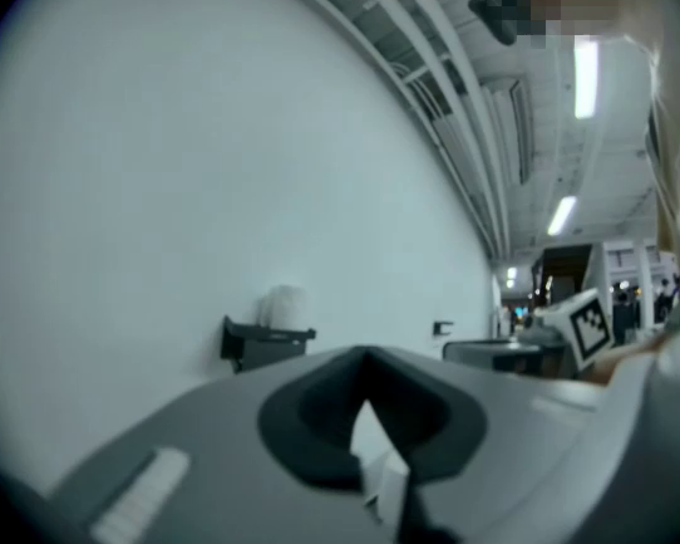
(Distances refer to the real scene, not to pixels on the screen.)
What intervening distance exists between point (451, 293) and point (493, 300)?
4.507 m

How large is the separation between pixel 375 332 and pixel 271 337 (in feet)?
1.525

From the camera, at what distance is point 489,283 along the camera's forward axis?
12.438ft

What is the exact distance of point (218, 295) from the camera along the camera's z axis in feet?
1.214

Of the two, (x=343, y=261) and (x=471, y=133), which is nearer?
(x=343, y=261)

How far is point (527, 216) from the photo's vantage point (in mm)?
2349

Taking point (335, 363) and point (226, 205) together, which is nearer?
point (335, 363)

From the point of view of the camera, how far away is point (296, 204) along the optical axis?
491 millimetres

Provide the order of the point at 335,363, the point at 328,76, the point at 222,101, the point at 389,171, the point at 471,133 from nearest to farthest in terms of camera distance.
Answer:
1. the point at 335,363
2. the point at 222,101
3. the point at 328,76
4. the point at 389,171
5. the point at 471,133

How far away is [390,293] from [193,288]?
2.230 ft

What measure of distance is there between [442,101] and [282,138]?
4.438 ft

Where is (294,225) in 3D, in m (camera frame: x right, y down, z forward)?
(-0.123, -0.121, 0.489)

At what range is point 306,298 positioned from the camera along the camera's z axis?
0.405 metres

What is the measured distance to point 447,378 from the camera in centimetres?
6.2

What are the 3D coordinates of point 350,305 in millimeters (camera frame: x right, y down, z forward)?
(34, 113, 625)

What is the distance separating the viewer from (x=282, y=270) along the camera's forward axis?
46.9 cm

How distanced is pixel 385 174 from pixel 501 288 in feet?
23.001

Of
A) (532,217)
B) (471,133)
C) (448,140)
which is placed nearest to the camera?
(471,133)

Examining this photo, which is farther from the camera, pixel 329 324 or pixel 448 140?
pixel 448 140

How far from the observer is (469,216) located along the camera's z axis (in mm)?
2275

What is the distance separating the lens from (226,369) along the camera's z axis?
14.60 inches

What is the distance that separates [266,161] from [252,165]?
40 mm

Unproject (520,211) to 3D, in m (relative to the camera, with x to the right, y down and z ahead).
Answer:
(3.072, -0.976, 2.290)
